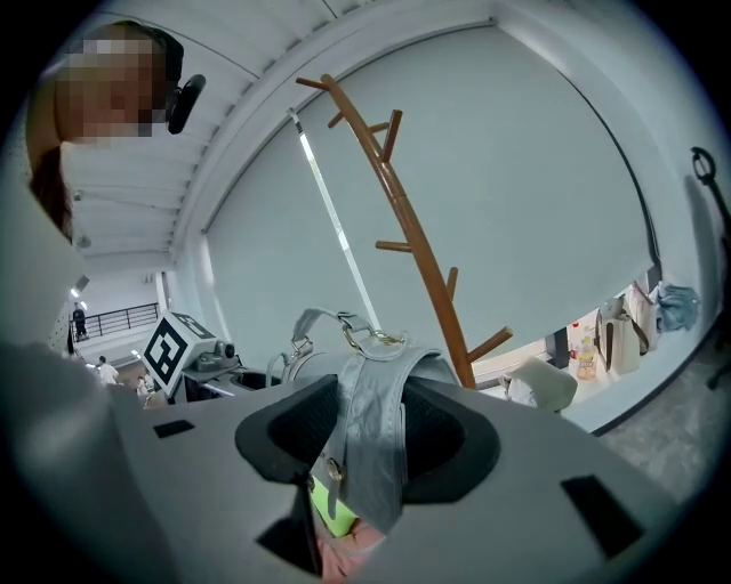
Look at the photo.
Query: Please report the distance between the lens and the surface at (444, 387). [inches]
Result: 3.2 inches
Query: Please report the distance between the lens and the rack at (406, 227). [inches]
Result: 11.1 inches
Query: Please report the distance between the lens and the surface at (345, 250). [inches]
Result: 34.8 inches
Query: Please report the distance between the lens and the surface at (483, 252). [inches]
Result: 24.9 inches
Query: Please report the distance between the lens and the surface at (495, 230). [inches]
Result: 23.7 inches
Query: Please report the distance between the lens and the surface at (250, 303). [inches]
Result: 51.4 inches
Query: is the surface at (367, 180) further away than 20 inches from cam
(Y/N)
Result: Y
